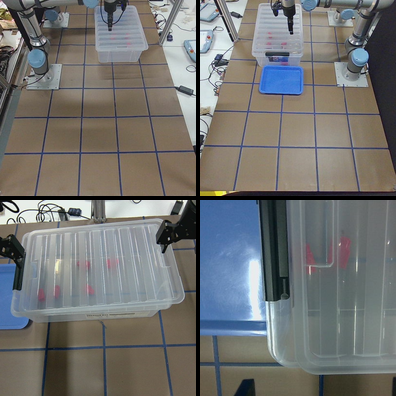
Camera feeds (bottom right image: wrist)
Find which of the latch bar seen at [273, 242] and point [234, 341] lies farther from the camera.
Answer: Point [234, 341].
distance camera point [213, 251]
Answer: Approximately 17.8 inches.
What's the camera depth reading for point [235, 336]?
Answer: Approximately 19.4 inches.
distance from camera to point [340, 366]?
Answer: Approximately 11.6 inches.
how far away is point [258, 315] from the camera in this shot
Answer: Approximately 18.9 inches.
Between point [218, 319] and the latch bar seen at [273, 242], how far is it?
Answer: Approximately 10.7 inches.
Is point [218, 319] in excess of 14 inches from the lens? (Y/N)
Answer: Y.
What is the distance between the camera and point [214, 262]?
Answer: Approximately 18.0 inches.
